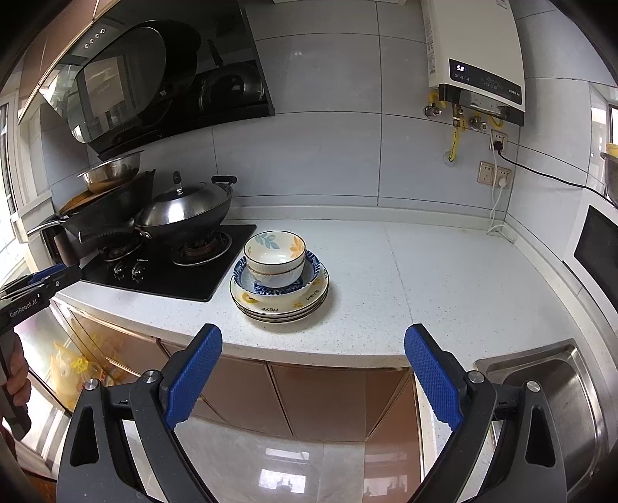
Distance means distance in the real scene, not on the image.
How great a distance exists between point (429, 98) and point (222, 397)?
1.165 metres

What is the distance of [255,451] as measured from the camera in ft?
2.437

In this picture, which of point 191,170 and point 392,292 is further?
point 191,170

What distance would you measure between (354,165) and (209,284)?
1.898 feet

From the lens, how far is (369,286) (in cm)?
51.9

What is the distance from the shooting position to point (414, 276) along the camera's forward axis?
542 mm

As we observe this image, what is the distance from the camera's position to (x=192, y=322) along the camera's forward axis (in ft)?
1.405

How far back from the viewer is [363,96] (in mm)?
607

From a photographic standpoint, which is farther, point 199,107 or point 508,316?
point 199,107

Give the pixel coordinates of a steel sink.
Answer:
(560, 387)

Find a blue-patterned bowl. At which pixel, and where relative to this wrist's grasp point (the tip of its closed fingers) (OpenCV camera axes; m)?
[313,277], offset (0.005, 0.001, 0.315)

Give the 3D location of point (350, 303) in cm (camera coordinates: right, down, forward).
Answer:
(8.3, 9.6, 47.3)

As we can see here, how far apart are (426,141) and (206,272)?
806 millimetres

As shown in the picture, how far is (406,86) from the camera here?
0.570m

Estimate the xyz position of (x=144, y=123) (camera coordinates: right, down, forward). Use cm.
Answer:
(-60.8, -49.1, 60.1)

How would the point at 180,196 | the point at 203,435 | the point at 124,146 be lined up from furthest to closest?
the point at 203,435 > the point at 124,146 > the point at 180,196

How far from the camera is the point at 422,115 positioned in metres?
0.620

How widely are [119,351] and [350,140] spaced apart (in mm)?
1014

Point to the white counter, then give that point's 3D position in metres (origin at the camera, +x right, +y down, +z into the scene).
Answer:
(425, 279), at (0.284, 0.054, 0.532)

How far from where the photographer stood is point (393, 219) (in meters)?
0.820

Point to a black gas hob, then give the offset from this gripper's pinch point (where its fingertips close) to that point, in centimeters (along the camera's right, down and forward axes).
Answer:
(170,271), offset (-38.9, 0.3, 44.4)
